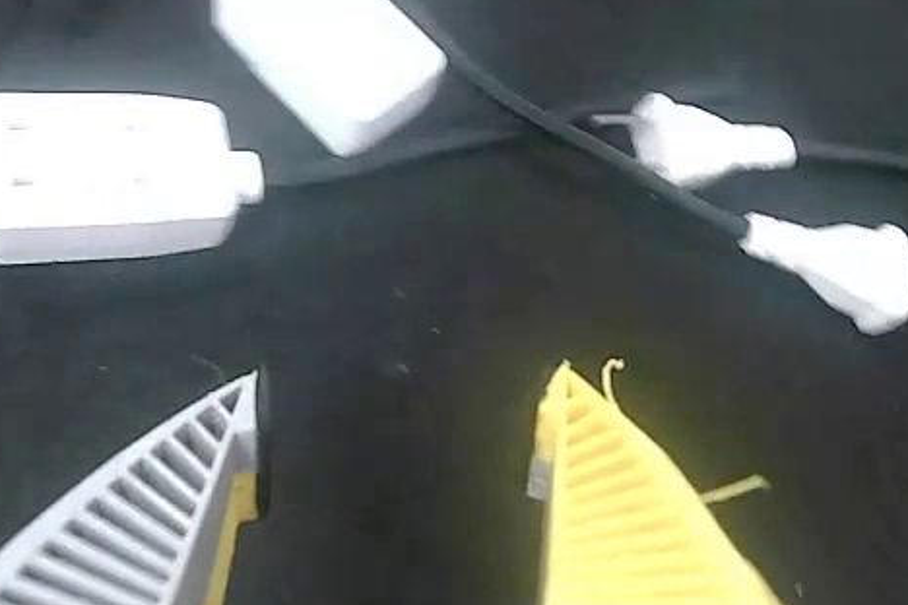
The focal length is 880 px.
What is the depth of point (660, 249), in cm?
21.0
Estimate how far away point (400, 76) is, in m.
0.191
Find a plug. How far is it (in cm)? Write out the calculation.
Pixel: (854, 266)
Edges: (843, 313), (850, 224)
Size in the image = √((850 − 843)² + (313 − 224)²) = 89 px
Real size ≈ 2.1 cm
Depth = focal length × real size ÷ size in the image = 880 × 2.1 ÷ 89 = 20.8 cm
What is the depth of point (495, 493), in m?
0.180
